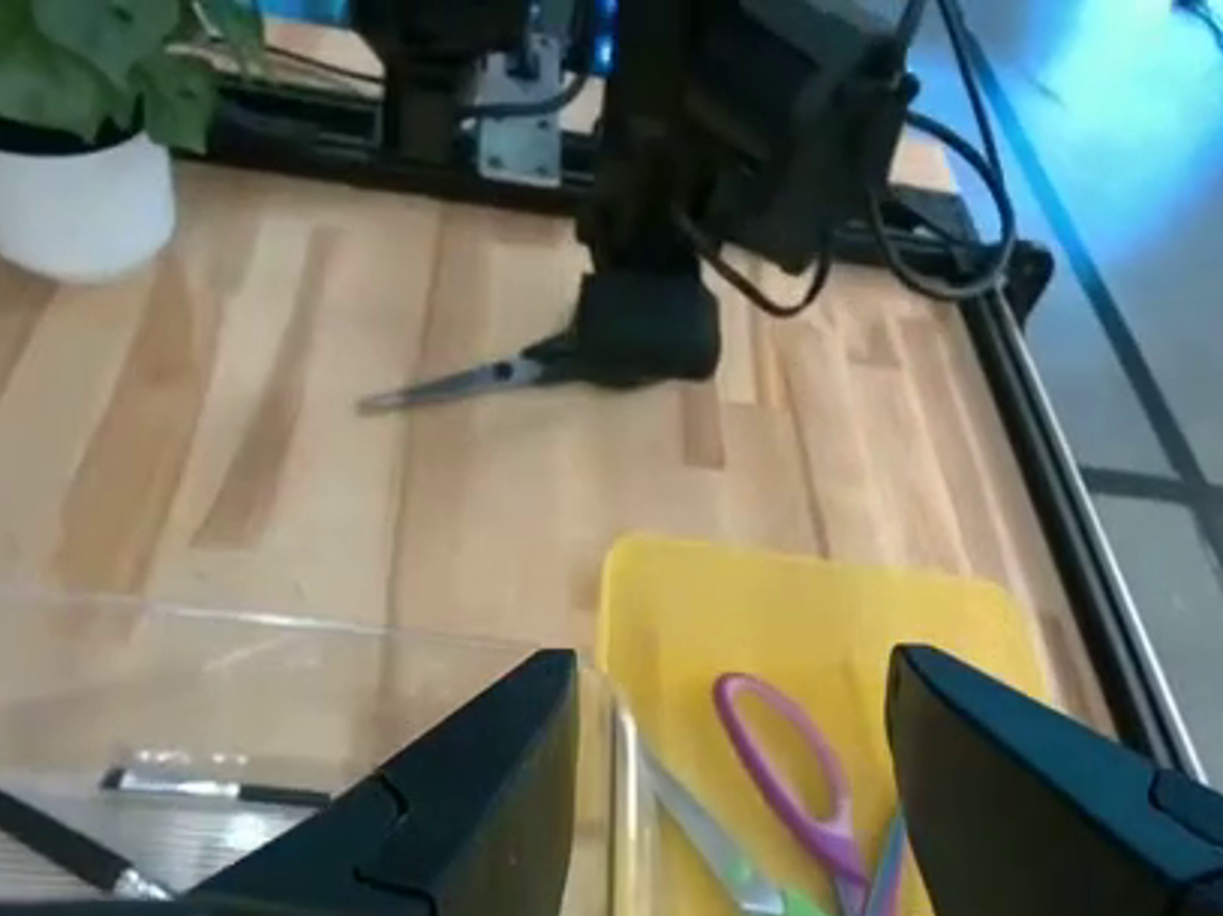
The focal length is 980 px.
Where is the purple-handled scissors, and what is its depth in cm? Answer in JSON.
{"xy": [824, 836], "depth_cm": 40.0}
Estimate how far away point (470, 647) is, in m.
0.429
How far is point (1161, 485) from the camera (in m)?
2.002
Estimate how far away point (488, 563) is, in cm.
45.9
